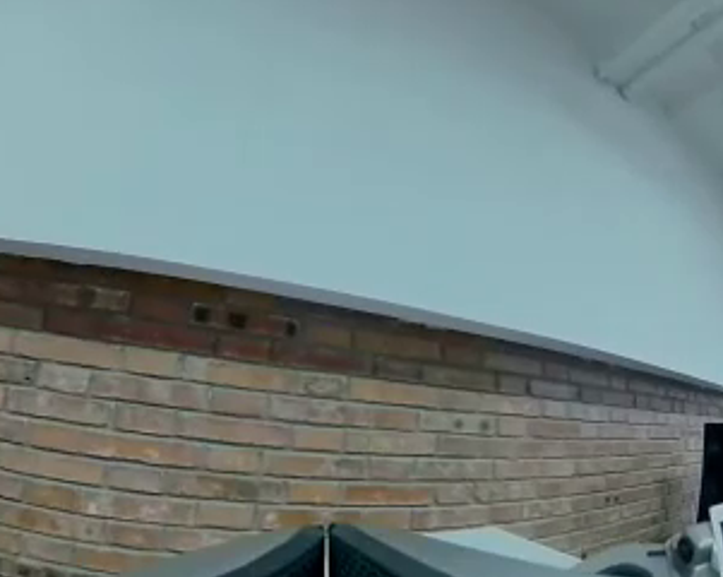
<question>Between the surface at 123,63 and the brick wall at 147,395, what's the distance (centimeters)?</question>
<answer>around 75.1 cm</answer>
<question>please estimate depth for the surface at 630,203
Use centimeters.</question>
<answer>around 134.6 cm</answer>
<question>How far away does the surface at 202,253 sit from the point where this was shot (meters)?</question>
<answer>around 0.627 m</answer>
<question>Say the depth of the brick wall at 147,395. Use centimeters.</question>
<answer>around 62.4 cm</answer>
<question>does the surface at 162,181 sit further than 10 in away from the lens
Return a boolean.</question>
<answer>true</answer>
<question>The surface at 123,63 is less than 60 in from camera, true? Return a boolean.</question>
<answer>true</answer>
